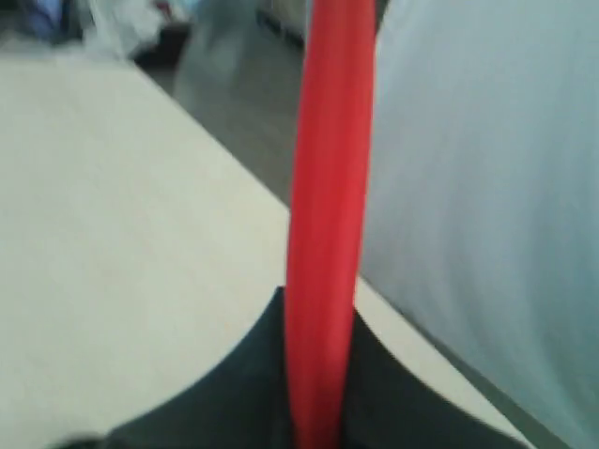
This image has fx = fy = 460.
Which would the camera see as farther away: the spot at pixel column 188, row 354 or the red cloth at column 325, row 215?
The spot at pixel column 188, row 354.
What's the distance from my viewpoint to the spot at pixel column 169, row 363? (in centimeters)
About 40.5 cm.
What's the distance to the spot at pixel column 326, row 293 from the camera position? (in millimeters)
About 73 mm.
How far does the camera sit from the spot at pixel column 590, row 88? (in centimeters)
About 72.2 cm.
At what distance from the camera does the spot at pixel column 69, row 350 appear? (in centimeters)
About 37.9 cm.
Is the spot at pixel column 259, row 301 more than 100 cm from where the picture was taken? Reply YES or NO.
NO.
